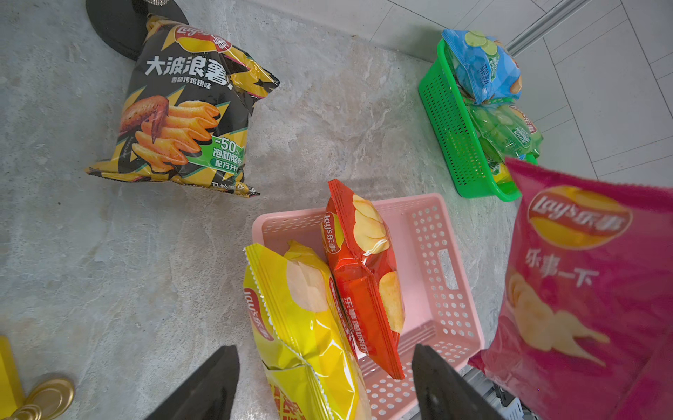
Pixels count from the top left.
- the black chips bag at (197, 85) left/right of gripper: left
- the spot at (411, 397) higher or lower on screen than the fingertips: lower
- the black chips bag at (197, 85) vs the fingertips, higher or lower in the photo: higher
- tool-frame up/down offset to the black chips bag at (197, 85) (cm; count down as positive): -9.5
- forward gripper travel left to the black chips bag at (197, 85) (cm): 22.2
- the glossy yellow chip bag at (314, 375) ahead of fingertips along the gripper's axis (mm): 30
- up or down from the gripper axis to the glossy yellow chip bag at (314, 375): down
